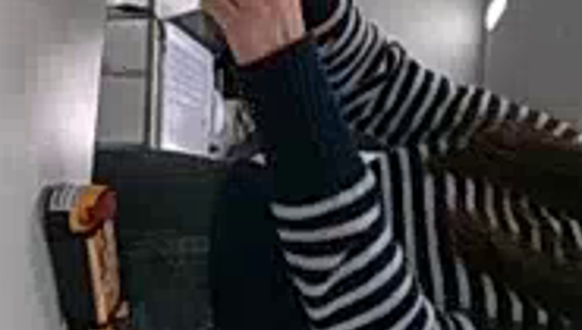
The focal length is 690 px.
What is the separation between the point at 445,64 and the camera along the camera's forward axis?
7732 mm

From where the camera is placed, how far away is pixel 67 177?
616mm

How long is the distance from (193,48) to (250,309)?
2.548 ft

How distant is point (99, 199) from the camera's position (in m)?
0.572

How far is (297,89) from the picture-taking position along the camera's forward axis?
0.584m

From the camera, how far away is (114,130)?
8.887 ft

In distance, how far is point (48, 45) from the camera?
0.564m

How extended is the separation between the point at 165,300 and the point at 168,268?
36 millimetres

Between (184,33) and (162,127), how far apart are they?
0.215 metres

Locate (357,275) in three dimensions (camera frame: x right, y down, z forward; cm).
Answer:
(5.6, 9.7, 61.7)

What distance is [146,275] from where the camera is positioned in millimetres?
772

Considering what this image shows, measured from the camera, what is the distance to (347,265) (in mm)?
614

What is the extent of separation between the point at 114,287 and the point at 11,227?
137 mm

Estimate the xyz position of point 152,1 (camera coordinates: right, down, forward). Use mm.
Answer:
(-246, -290, 1189)

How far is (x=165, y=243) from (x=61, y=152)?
221mm

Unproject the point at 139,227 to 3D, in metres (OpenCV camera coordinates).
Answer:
(-0.179, 0.074, 0.789)

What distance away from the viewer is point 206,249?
78.5cm
